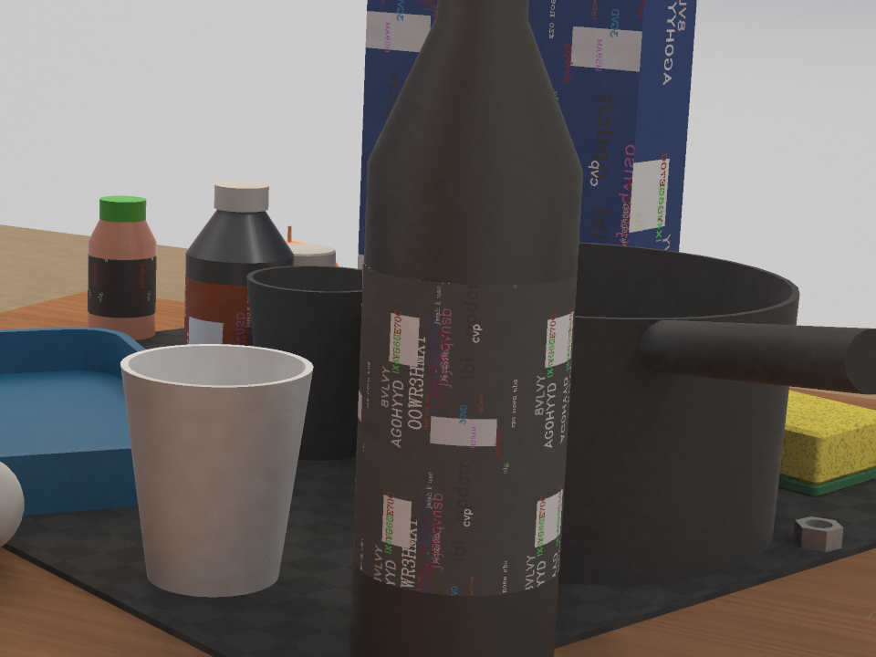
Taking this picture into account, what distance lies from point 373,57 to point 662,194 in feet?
0.655

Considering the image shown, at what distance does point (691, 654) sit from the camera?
0.726 meters

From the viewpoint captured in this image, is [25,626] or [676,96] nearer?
[25,626]

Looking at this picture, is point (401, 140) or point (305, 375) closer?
point (401, 140)

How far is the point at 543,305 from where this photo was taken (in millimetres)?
642

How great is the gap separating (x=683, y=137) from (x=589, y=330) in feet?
1.123

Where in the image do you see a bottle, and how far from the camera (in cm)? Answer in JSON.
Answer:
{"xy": [122, 269], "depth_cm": 120.7}

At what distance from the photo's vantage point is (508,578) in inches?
25.86

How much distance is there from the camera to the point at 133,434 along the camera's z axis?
29.64 inches

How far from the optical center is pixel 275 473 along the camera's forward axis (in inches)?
29.59

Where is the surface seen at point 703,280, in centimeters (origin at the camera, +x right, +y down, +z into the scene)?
(13.2, -2.4, 93.3)

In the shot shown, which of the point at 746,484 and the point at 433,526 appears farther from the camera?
the point at 746,484

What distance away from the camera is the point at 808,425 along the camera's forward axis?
37.06 inches

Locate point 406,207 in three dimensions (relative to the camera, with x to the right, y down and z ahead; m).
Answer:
(-0.011, -0.041, 0.634)

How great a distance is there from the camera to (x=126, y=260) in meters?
1.206

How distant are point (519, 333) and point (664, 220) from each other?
455 millimetres

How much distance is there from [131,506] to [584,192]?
33.5 centimetres

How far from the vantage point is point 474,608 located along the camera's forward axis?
0.655 meters
